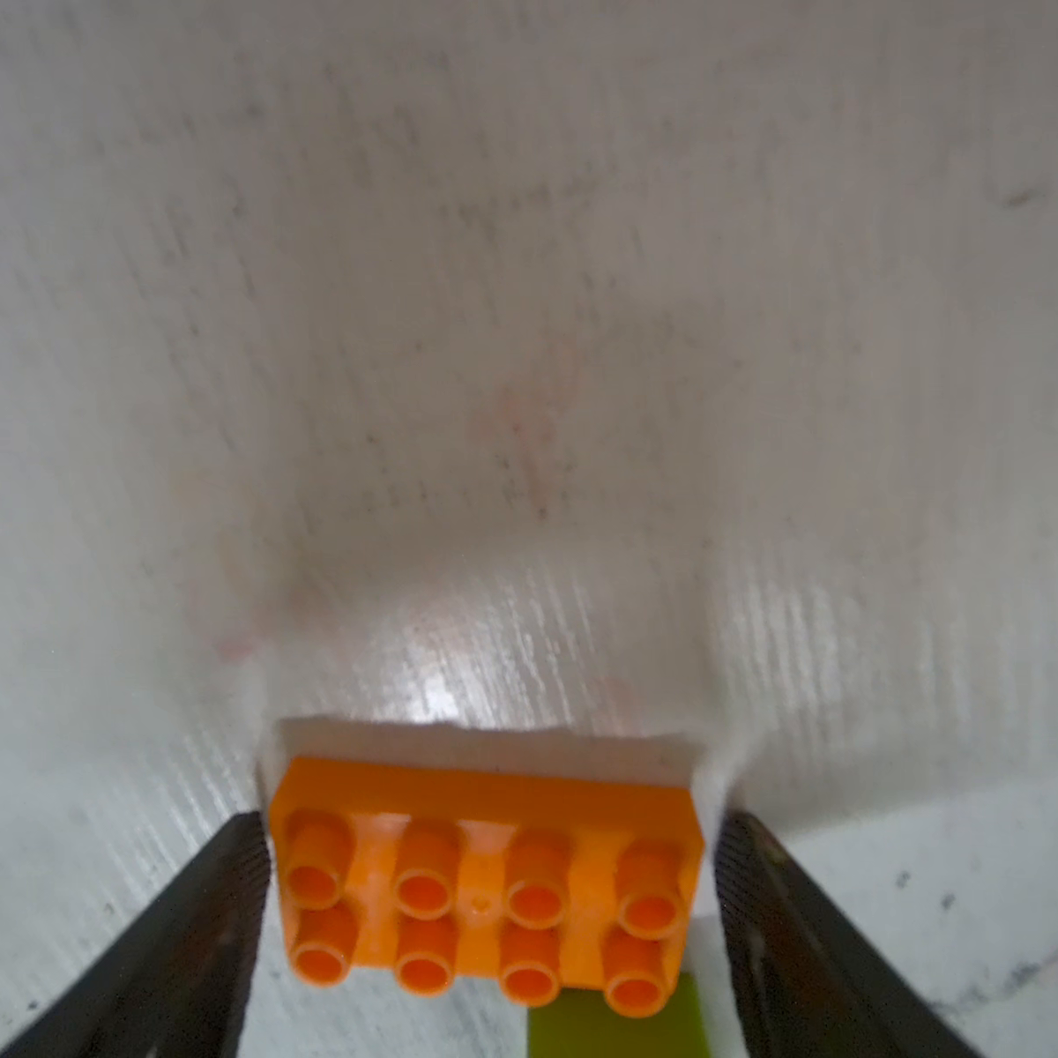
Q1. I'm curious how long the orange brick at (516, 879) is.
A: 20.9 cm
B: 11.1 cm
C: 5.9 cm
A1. C

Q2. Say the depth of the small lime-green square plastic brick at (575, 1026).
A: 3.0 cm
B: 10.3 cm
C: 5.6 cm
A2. B

